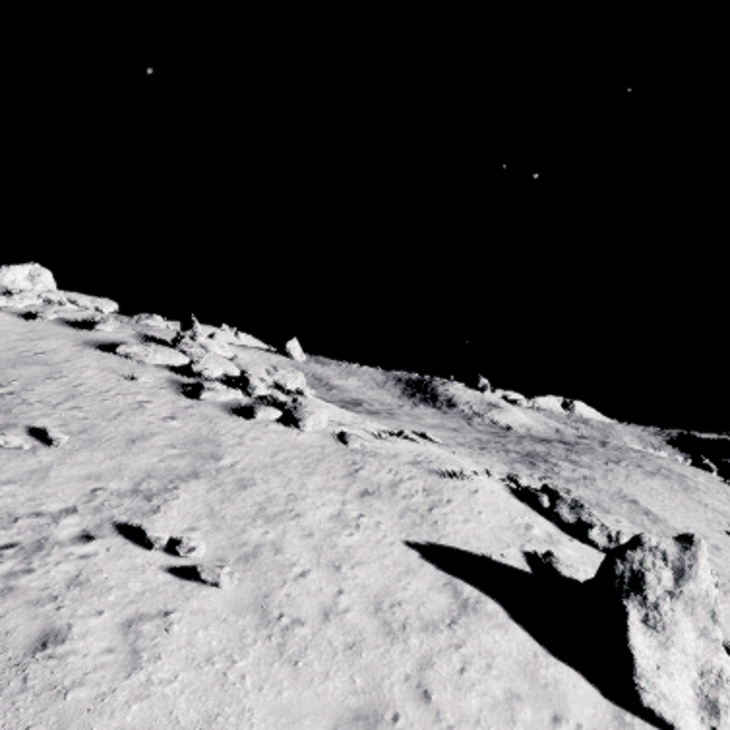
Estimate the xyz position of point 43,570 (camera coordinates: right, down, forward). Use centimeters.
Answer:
(-463, 297, 993)

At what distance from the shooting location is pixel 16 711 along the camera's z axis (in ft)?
24.7

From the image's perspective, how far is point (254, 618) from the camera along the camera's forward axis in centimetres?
1024

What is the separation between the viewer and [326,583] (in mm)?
11687

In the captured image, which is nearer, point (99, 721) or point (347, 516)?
point (99, 721)

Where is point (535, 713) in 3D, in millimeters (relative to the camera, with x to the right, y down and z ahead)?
(2793, 5552, 10234)

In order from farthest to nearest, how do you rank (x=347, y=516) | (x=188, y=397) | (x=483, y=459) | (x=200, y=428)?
(x=483, y=459) > (x=188, y=397) > (x=200, y=428) > (x=347, y=516)

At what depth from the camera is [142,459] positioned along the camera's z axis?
1392cm

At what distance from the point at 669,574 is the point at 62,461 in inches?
493

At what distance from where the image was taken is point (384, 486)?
16.6 m

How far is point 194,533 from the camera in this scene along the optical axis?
12.0 m

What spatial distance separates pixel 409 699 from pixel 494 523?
7.81 metres

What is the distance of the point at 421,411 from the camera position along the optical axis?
75.0 meters

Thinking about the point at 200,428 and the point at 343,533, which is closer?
the point at 343,533

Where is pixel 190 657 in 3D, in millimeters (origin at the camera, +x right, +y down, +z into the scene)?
(-2277, 3917, 9049)

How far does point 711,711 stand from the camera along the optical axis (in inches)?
465

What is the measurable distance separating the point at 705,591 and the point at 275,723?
382 inches

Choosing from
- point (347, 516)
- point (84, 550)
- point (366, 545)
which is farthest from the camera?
point (347, 516)

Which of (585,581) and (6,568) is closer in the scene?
(6,568)

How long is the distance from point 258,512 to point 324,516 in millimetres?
1510

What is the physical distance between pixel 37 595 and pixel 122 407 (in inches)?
276

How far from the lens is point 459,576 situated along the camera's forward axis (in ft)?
43.8

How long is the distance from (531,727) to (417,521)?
577cm
